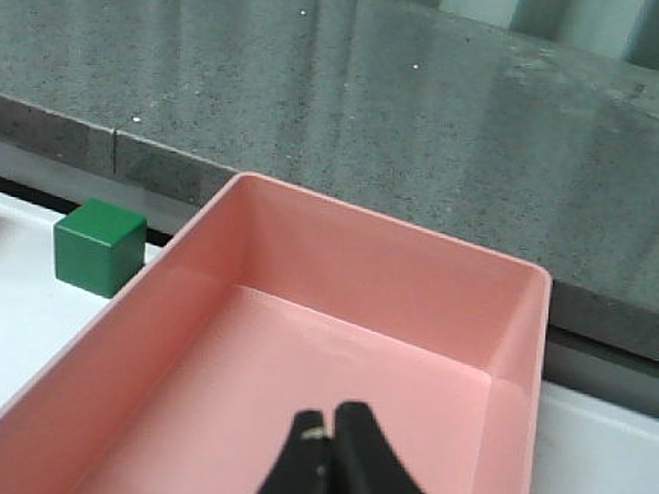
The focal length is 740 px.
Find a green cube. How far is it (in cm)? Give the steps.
Position in the image: (100, 238)
Endpoints: (85, 288), (111, 204)
Apparent size = √((111 - 85)² + (288 - 204)²) = 88 px
Actual size ≈ 6.7 cm
Distance from the camera = focal length × actual size / apparent size = 740 × 6.7 / 88 = 56.3 cm
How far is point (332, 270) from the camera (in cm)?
57.0
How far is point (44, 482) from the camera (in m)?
0.383
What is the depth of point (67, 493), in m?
0.409
